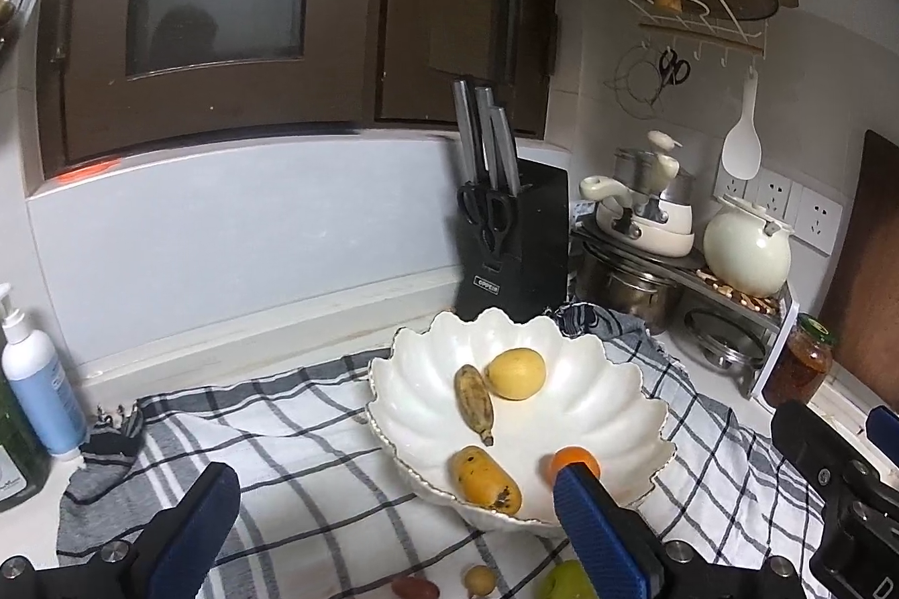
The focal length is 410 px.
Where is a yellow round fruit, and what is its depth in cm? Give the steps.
Position in the image: (516, 373)
Edges: (505, 351), (528, 398)
Apparent span = √((528 − 505)² + (398 − 351)²) = 52 px
Actual span ≈ 5.6 cm
Distance from the camera = focal length × actual span / apparent span = 410 × 5.6 / 52 = 44.2 cm
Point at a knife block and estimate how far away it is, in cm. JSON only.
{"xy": [509, 252], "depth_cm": 49.0}
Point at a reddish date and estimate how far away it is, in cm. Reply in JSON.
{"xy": [415, 589], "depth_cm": 24.9}
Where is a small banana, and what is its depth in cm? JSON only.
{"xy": [473, 394], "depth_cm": 39.9}
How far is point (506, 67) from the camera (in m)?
0.55
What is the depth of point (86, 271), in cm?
31.5
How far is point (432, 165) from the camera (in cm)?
48.7
